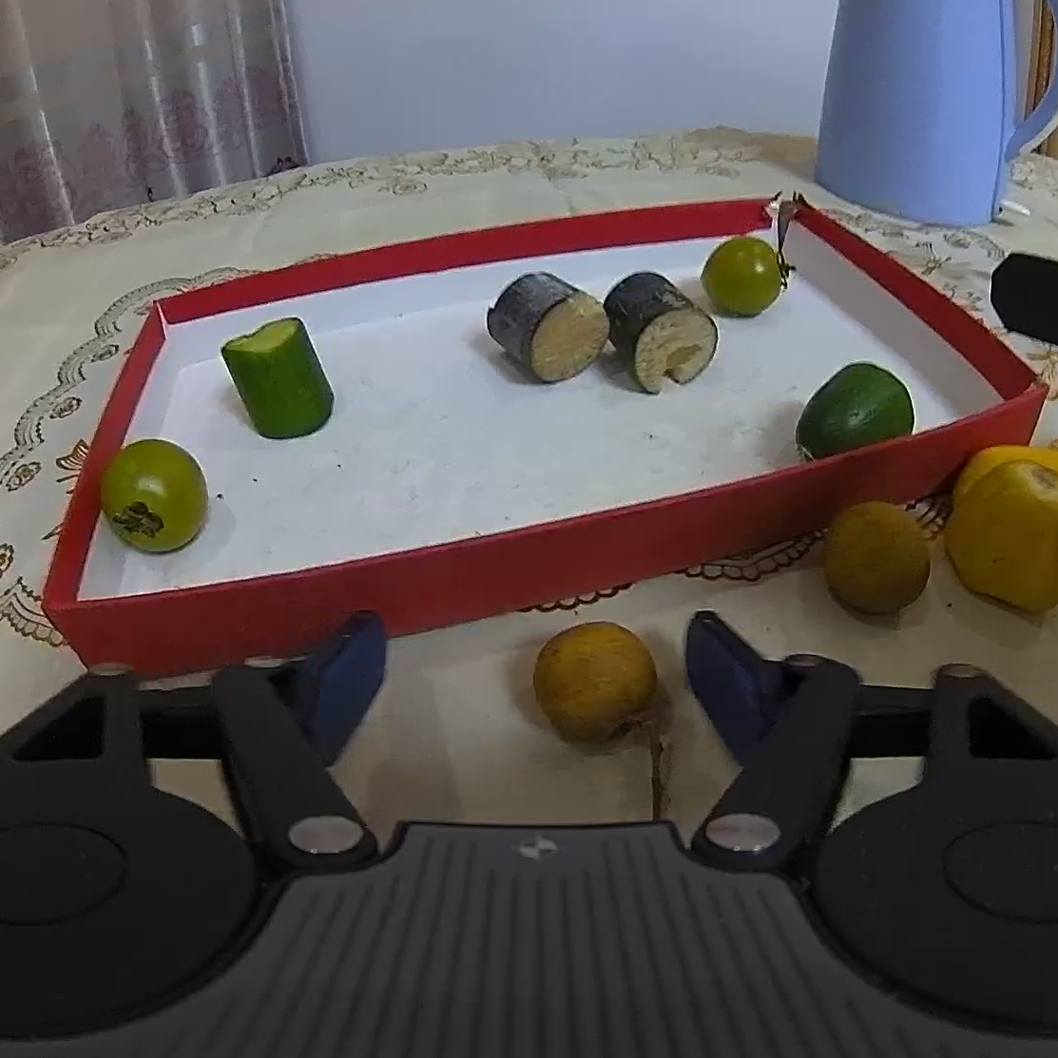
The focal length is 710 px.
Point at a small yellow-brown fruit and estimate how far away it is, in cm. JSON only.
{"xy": [595, 681], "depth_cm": 14.6}
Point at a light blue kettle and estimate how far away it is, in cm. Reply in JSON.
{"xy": [918, 80], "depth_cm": 38.6}
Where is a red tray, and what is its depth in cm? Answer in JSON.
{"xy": [543, 574], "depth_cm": 17.5}
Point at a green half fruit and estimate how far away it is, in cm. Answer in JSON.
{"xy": [856, 410], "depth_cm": 20.6}
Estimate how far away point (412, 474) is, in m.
0.229
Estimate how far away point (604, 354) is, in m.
0.285
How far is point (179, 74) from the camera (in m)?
0.956
